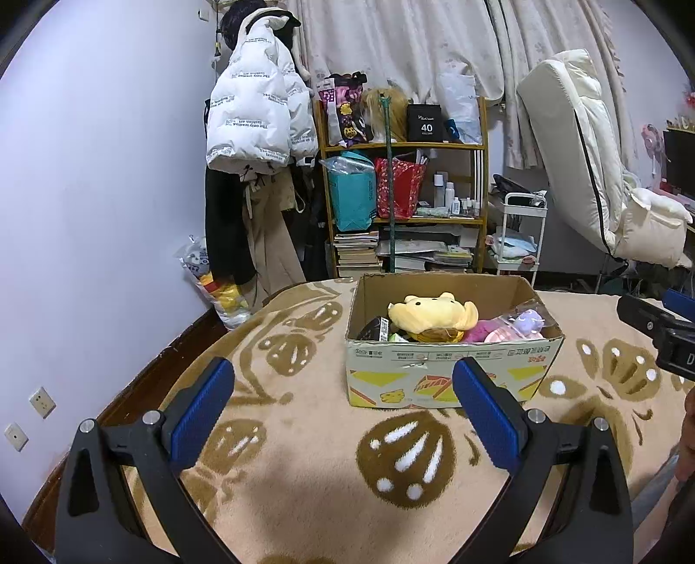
The spot at x=363, y=150 sits 1.023m from the camera.
Of the spot at x=416, y=352 and the spot at x=243, y=155, the lower depth value goes to the spot at x=416, y=352.
The z-distance from the camera to the spot at x=484, y=319 is 0.371m.
The distance from the spot at x=336, y=62 to the spot at x=362, y=106 is 0.336m.
The distance from the camera to the spot at x=362, y=106 is 0.958m.
The depth of the spot at x=364, y=168 is 0.987m.
The spot at x=336, y=62 appears at a camera distance of 0.969m.
